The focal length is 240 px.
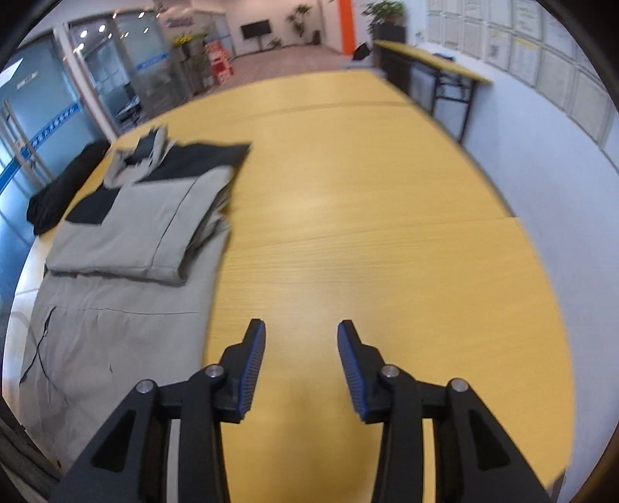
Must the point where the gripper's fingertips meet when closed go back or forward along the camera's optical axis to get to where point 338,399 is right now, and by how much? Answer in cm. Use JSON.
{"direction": "forward", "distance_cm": 5.1}

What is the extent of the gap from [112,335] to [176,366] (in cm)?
11.5

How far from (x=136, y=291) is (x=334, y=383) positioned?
25.6 centimetres

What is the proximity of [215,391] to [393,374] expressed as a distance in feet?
0.208

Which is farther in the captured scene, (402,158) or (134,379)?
(402,158)

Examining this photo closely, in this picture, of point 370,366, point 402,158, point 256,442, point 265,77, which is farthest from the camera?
point 265,77

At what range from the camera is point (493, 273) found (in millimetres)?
213

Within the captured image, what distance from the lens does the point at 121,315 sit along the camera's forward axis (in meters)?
0.235

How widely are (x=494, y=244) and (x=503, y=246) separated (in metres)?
0.016

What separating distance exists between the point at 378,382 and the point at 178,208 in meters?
0.289

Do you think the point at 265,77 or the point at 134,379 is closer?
the point at 134,379

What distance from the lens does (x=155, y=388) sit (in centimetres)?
6.5

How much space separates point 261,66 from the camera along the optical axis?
11.766ft

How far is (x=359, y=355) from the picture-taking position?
3.54 inches

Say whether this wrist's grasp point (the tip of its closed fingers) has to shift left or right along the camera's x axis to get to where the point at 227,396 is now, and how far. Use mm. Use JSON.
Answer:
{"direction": "left", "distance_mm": 26}

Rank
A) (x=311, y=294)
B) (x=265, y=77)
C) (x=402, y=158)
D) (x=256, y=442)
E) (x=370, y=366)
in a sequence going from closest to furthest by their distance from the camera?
(x=370, y=366), (x=256, y=442), (x=311, y=294), (x=402, y=158), (x=265, y=77)

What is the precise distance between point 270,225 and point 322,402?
210 millimetres

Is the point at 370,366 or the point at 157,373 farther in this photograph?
the point at 157,373

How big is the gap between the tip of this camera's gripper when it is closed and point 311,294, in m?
0.108

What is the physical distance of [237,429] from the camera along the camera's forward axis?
0.175m

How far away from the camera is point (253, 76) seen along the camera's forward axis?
3.199 m

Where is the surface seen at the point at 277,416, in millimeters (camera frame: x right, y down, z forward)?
(-19, 135, 179)

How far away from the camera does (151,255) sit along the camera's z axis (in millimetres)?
245

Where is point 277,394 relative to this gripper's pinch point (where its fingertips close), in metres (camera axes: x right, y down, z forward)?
(-0.020, 0.080, 0.061)

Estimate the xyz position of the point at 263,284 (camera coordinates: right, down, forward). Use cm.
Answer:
(-3.8, 2.2, 25.1)

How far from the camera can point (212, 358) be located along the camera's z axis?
0.694 ft

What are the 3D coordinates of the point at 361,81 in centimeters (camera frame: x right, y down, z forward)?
(20.1, -59.5, 58.5)
